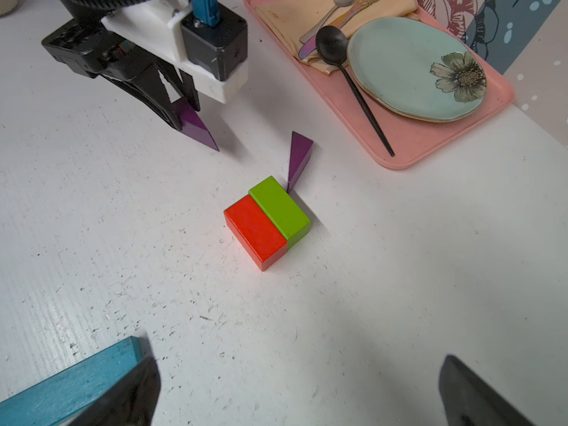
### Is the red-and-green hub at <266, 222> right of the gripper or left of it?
left

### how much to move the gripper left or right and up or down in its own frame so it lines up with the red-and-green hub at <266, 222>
left by 3.4 cm / down by 3.6 cm

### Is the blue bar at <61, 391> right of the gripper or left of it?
left

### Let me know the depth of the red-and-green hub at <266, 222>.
25.8 cm

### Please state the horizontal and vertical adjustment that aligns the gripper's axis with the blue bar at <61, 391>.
left by 17.2 cm / down by 10.9 cm

